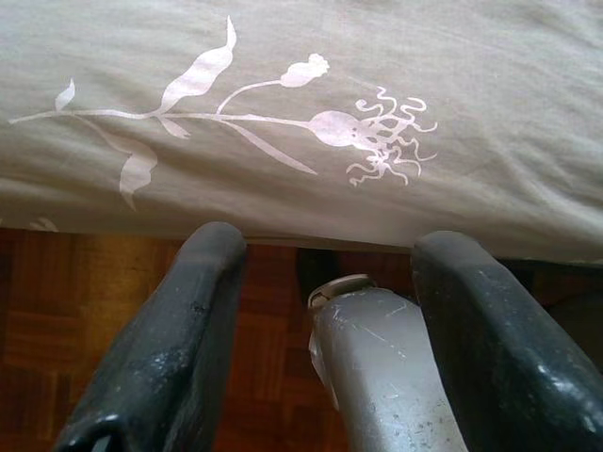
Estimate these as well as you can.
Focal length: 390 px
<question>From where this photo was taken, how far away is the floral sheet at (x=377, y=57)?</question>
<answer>~0.233 m</answer>
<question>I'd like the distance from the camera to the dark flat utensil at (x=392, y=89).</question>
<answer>no dark flat utensil in this image</answer>
